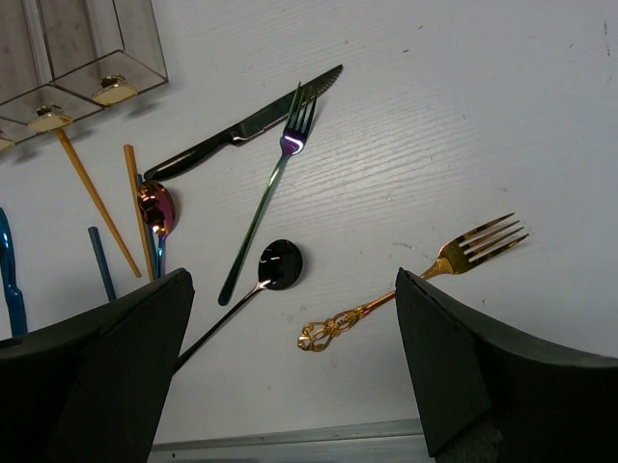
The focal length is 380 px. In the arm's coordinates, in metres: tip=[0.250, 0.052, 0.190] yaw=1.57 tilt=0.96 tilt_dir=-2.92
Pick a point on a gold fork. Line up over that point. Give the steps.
Gold fork: at (462, 255)
Going straight down, the gripper lands at: (363, 264)
Error right in the image ~ 0.079 m
Error up in the image ~ 0.009 m
Image right, in the arm's axes = (cos(yaw), sin(yaw)) = (cos(1.57), sin(1.57)) = (0.001, 1.000)
Image up, in the arm's axes = (-sin(yaw), cos(yaw)) = (-1.000, 0.001)
Move = error right * image right + error up * image up = 0.079 * (0.001, 1.000) + 0.009 * (-1.000, 0.001) = (-0.009, 0.079) m
New position = tip + move = (0.250, 0.052) + (-0.009, 0.079) = (0.241, 0.131) m
Distance to move = sqrt((-0.009)**2 + 0.079**2) = 0.080 m
Already lined up (within 0.02 m)? 0.080 >= 0.02, so no
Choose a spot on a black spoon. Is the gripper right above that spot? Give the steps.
Black spoon: at (280, 267)
Going straight down, the gripper lands at: (363, 264)
Error right in the image ~ -0.066 m
Error up in the image ~ -0.003 m
Image right, in the arm's axes = (cos(yaw), sin(yaw)) = (cos(1.57), sin(1.57)) = (0.001, 1.000)
Image up, in the arm's axes = (-sin(yaw), cos(yaw)) = (-1.000, 0.001)
Move = error right * image right + error up * image up = -0.066 * (0.001, 1.000) + (-0.003) * (-1.000, 0.001) = (0.003, -0.066) m
New position = tip + move = (0.250, 0.052) + (0.003, -0.066) = (0.253, -0.014) m
Distance to move = sqrt(0.003**2 + (-0.066)**2) = 0.066 m
Lined up (within 0.02 m)? 0.066 >= 0.02, so no
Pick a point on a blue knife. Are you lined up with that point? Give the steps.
Blue knife: at (14, 296)
Going straight down, the gripper lands at: (363, 264)
Error right in the image ~ -0.395 m
Error up in the image ~ -0.045 m
Image right, in the arm's axes = (cos(yaw), sin(yaw)) = (cos(1.57), sin(1.57)) = (0.001, 1.000)
Image up, in the arm's axes = (-sin(yaw), cos(yaw)) = (-1.000, 0.001)
Move = error right * image right + error up * image up = -0.395 * (0.001, 1.000) + (-0.045) * (-1.000, 0.001) = (0.045, -0.395) m
New position = tip + move = (0.250, 0.052) + (0.045, -0.395) = (0.295, -0.343) m
Distance to move = sqrt(0.045**2 + (-0.395)**2) = 0.398 m
Lined up (within 0.02 m)? 0.398 >= 0.02, so no
